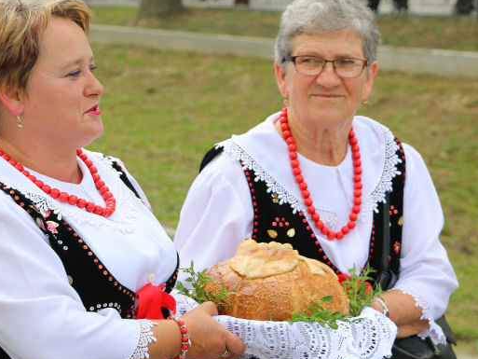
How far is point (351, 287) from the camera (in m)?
2.877
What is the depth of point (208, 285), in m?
2.814
